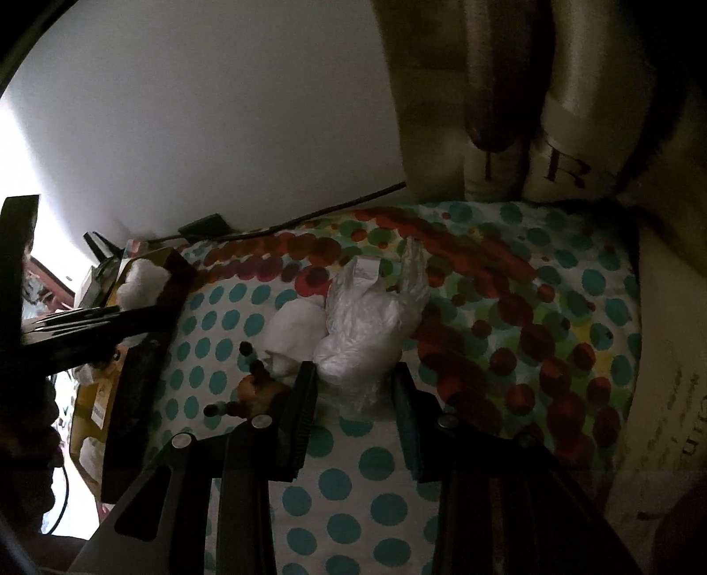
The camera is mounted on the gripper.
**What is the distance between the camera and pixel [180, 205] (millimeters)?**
Approx. 327 millimeters

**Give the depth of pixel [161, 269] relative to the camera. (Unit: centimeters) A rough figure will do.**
Approx. 19 centimeters

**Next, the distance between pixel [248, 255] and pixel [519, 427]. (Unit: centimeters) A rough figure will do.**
Approx. 32 centimeters

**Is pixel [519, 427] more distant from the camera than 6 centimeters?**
Yes

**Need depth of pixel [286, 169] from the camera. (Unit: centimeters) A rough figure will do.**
Approx. 27 centimeters

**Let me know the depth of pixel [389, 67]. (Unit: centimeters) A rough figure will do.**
Approx. 14 centimeters

